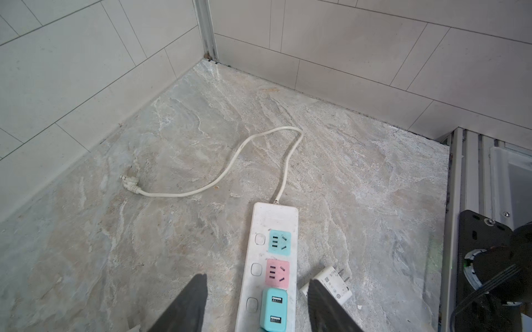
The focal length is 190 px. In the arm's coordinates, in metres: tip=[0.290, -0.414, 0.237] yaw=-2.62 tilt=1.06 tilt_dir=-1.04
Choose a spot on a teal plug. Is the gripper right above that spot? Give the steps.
Teal plug: at (274, 309)
Going straight down, the gripper lands at: (260, 295)
Gap right in the picture ≈ 0.016 m
Gap up in the picture ≈ -0.015 m
Picture right, in the arm's axes = (cos(yaw), sin(yaw)) = (cos(-2.62), sin(-2.62)) = (-0.867, -0.498)
Picture up, in the arm's axes = (-sin(yaw), cos(yaw)) = (0.498, -0.867)
Move = gap right × picture right + gap up × picture up = 0.016 × (-0.867, -0.498) + (-0.015) × (0.498, -0.867) = (-0.021, 0.005) m
New position = tip + move = (0.290, -0.414) + (-0.021, 0.005) = (0.269, -0.409) m
Length of the move = √((-0.021)² + 0.005²) = 0.022 m
Lined up (within 0.02 m)? 0.022 ≥ 0.02, so no
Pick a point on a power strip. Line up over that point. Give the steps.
Power strip: at (272, 243)
Going straight down, the gripper lands at: (260, 295)
Gap right in the picture ≈ 0.018 m
Gap up in the picture ≈ 0.063 m
Picture right, in the arm's axes = (cos(yaw), sin(yaw)) = (cos(-2.62), sin(-2.62)) = (-0.867, -0.498)
Picture up, in the arm's axes = (-sin(yaw), cos(yaw)) = (0.498, -0.867)
Move = gap right × picture right + gap up × picture up = 0.018 × (-0.867, -0.498) + 0.063 × (0.498, -0.867) = (0.016, -0.064) m
New position = tip + move = (0.290, -0.414) + (0.016, -0.064) = (0.306, -0.478) m
Length of the move = √(0.016² + (-0.064)²) = 0.066 m
Lined up already (within 0.02 m)? 0.066 ≥ 0.02, so no
